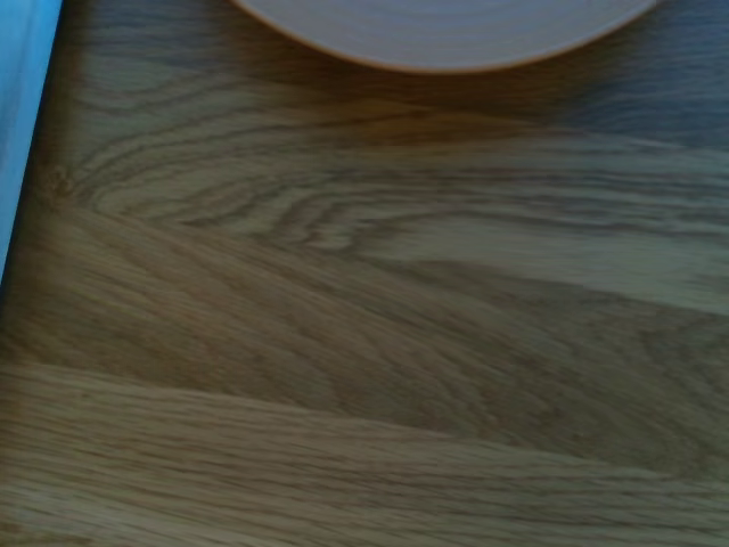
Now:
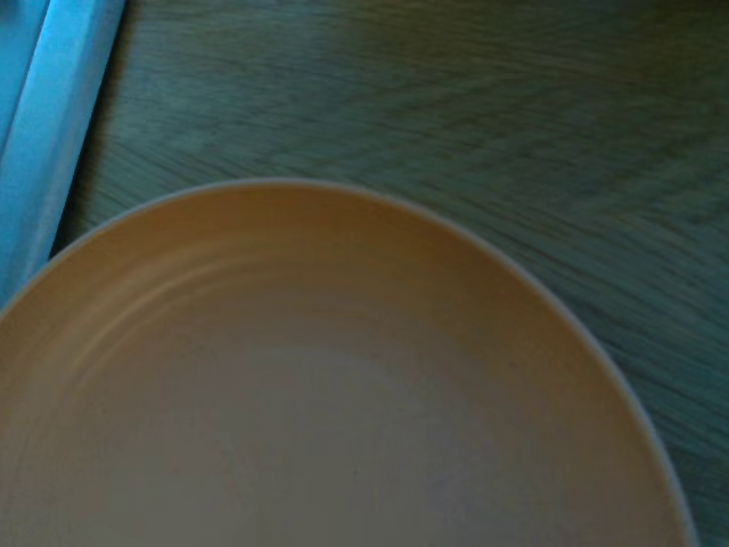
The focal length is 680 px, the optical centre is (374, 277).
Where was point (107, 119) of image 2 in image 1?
out of view
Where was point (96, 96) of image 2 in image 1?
out of view
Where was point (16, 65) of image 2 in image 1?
out of view
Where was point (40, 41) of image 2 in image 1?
out of view
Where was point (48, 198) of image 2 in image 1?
out of view
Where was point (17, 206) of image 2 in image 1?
out of view
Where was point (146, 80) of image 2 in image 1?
out of view
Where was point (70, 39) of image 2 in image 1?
out of view
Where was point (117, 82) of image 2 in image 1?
out of view
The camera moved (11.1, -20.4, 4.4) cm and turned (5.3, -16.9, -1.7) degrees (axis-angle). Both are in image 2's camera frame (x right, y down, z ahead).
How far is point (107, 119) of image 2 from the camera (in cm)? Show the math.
Match in image 1: out of view, so can't triangulate
Estimated depth ~ 19.3 cm
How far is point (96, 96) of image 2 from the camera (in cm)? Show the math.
Match in image 1: out of view, so can't triangulate
Estimated depth ~ 19.3 cm
